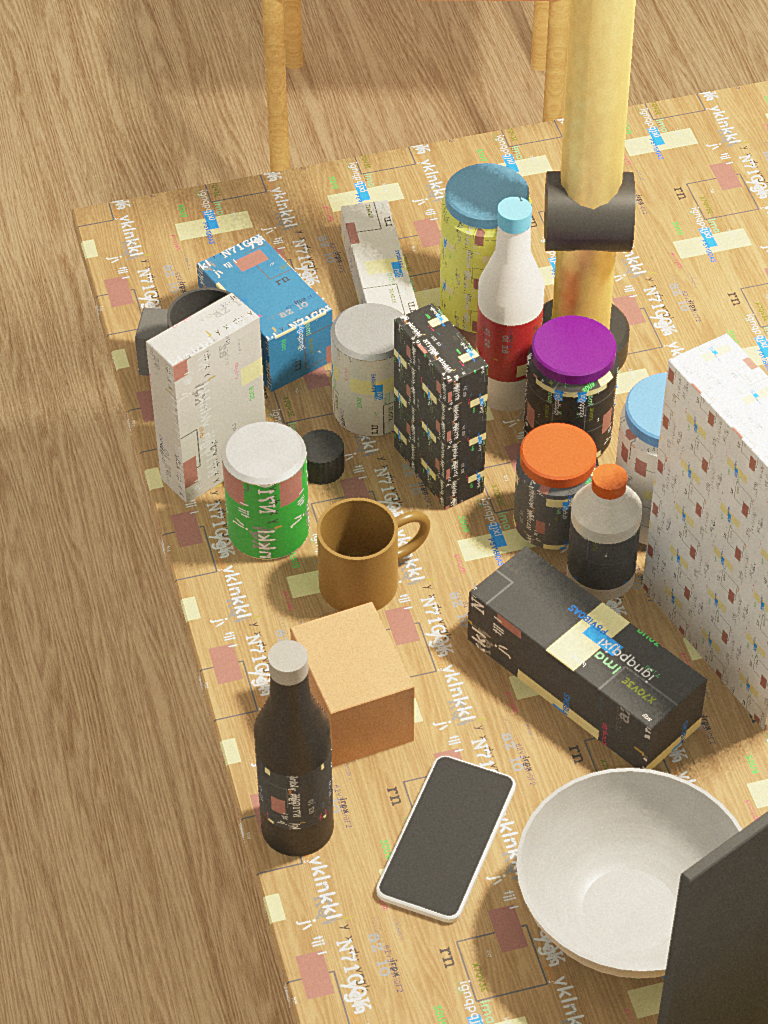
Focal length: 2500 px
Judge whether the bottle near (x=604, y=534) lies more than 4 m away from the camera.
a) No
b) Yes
a)

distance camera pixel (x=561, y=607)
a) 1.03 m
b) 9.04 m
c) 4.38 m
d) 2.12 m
d)

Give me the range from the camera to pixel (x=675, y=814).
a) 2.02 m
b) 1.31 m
a)

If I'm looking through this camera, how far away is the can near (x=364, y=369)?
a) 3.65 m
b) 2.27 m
b)

